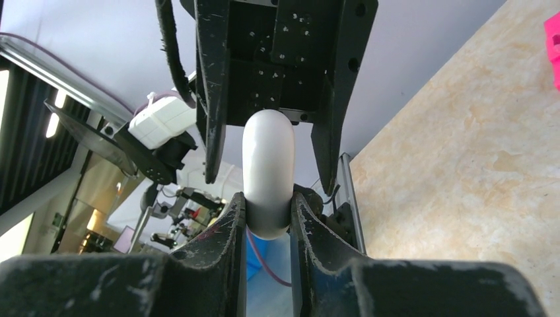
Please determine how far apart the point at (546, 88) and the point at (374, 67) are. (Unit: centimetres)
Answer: 35.8
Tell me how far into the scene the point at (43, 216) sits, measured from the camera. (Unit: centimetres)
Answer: 407.2
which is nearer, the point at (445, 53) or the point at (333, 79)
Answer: point at (333, 79)
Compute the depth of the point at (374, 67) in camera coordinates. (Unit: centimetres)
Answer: 67.1
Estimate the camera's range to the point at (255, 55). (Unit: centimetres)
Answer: 19.0
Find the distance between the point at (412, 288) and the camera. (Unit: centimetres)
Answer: 3.2
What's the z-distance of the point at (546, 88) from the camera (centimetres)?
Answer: 35.7
